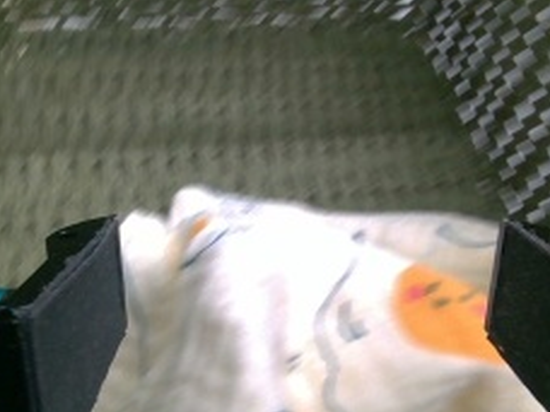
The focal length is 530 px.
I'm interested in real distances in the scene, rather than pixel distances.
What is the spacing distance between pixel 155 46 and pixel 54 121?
0.067m

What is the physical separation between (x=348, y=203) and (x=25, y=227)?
0.133 meters

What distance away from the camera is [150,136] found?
0.773ft

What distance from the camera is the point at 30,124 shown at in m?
0.232

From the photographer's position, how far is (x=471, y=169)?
24.7 cm

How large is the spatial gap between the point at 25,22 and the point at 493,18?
226 mm

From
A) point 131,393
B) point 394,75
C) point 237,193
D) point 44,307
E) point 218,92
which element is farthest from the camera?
point 394,75

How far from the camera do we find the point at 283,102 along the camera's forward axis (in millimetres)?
257

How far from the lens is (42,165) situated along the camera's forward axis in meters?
0.221

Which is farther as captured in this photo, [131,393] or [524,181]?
[524,181]

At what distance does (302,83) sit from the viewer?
0.874 ft

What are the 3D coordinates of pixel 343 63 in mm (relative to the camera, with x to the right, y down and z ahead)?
(36, -75, 279)

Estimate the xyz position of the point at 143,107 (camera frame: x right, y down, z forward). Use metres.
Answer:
(-0.062, -0.046, 0.244)

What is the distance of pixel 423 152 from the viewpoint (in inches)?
9.82

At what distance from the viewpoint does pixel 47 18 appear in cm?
26.2

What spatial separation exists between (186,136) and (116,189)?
0.136 feet

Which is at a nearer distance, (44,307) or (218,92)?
(44,307)
